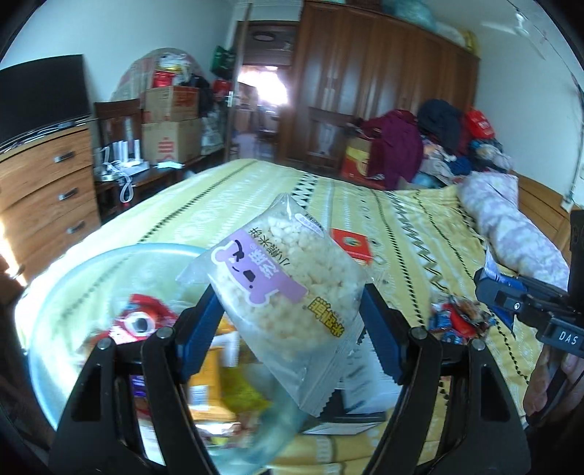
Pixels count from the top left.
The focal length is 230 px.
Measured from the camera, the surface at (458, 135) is 130cm away.
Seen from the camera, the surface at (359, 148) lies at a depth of 165cm.
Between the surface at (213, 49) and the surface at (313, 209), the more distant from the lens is the surface at (213, 49).
